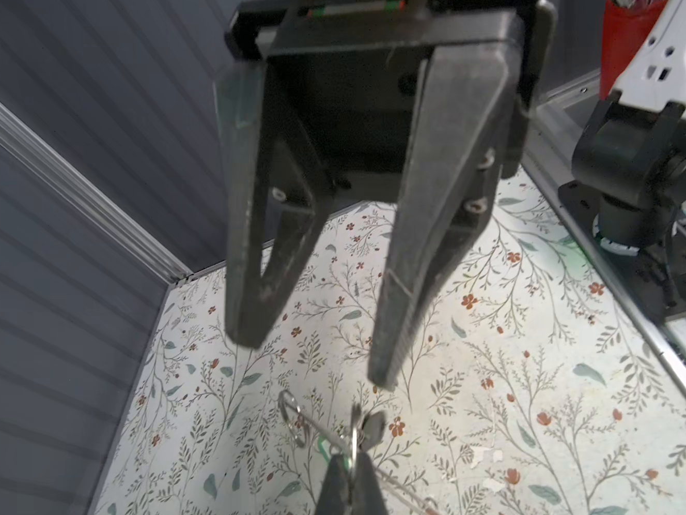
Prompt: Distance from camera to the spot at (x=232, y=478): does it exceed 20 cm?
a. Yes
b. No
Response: a.

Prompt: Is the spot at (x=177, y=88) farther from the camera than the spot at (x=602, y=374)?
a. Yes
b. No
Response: a.

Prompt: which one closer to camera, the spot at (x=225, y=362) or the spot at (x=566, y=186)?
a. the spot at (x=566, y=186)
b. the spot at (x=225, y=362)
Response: a.

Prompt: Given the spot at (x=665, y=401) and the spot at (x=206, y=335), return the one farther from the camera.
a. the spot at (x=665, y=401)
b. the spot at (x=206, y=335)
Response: b.

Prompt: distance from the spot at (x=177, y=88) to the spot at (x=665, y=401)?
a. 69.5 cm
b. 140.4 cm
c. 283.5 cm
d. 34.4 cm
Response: a.

